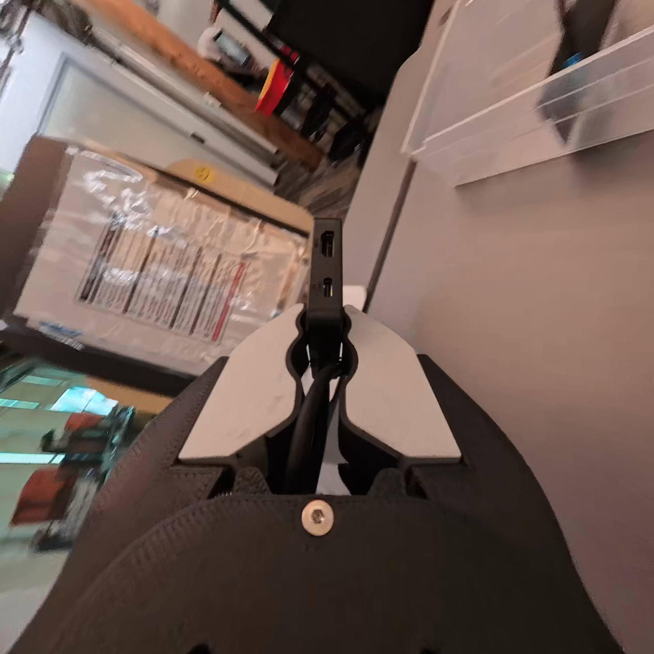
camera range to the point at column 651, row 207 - 23 centimetres.
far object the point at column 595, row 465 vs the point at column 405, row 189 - The point at column 405, row 189.
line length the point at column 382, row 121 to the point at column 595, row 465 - 73 centimetres.
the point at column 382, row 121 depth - 64 centimetres.
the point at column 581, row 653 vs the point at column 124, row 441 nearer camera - The point at column 581, row 653.
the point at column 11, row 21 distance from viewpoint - 246 centimetres.
